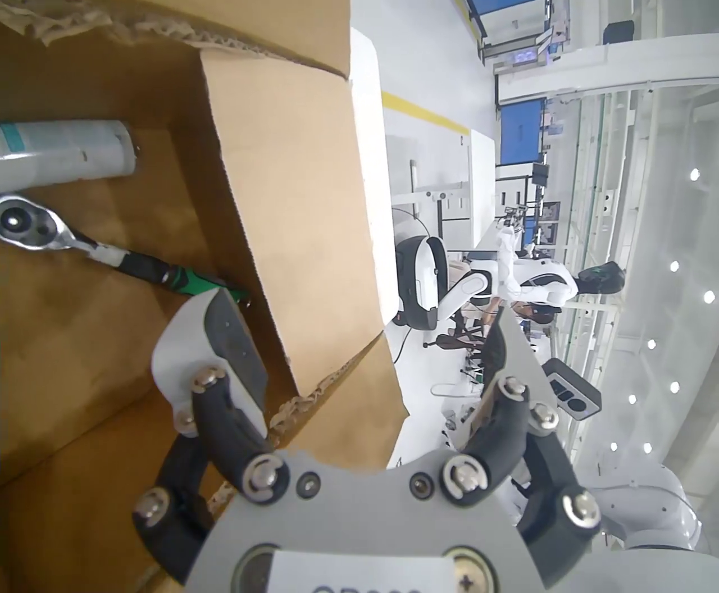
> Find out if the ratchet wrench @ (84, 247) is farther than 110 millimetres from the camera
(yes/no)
yes
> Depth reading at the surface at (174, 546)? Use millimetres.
57 millimetres
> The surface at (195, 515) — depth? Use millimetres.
65 millimetres
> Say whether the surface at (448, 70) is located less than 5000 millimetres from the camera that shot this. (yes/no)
yes
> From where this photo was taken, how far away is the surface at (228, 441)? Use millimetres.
66 millimetres
